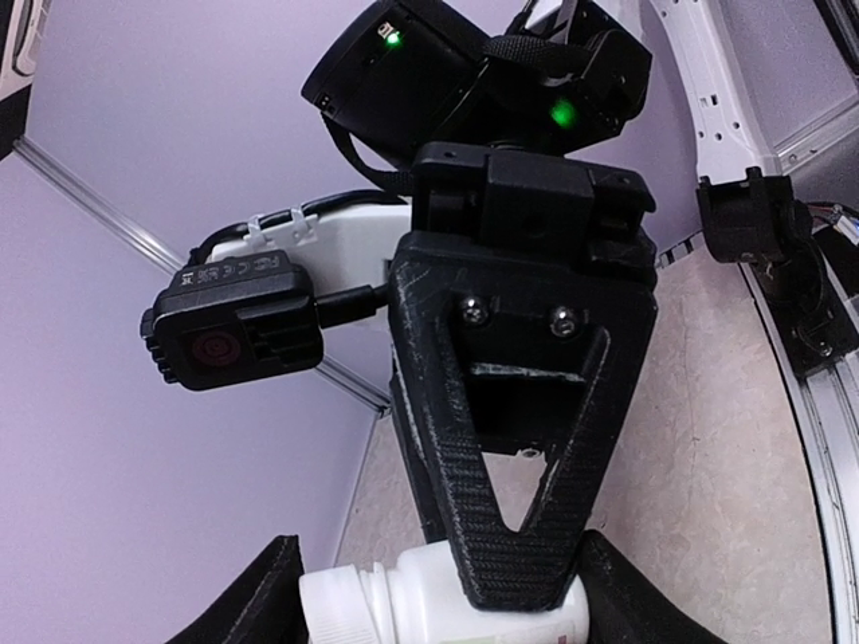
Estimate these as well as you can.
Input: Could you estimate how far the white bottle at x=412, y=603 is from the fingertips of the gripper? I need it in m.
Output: 0.020 m
